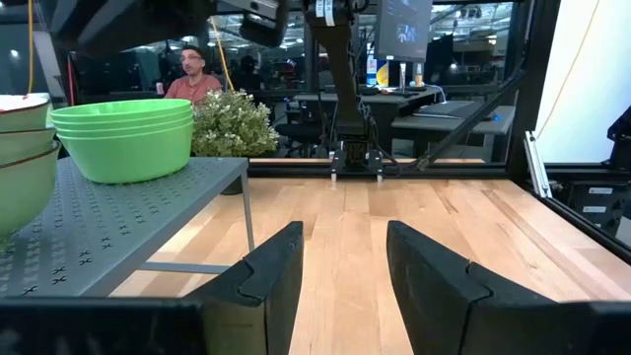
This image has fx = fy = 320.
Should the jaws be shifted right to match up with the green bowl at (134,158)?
no

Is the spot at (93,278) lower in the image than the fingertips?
yes

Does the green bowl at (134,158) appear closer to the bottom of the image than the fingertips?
no

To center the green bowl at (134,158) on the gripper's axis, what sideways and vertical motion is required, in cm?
left by 17.3 cm, then down by 2.1 cm

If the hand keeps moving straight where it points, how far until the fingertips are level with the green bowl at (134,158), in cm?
about 17.4 cm

